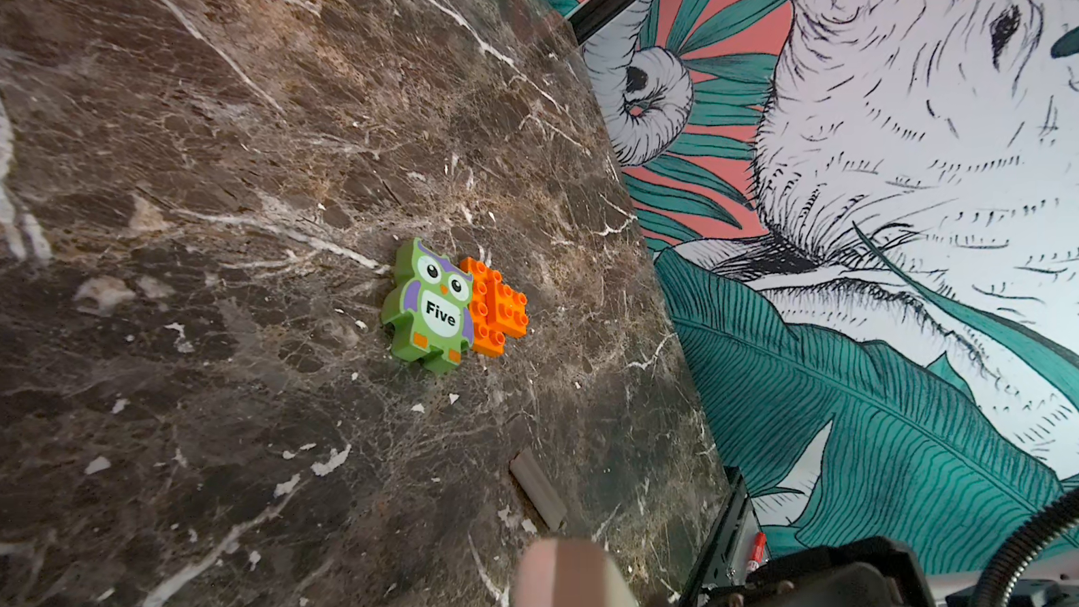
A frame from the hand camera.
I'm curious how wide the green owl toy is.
Around 51 mm.
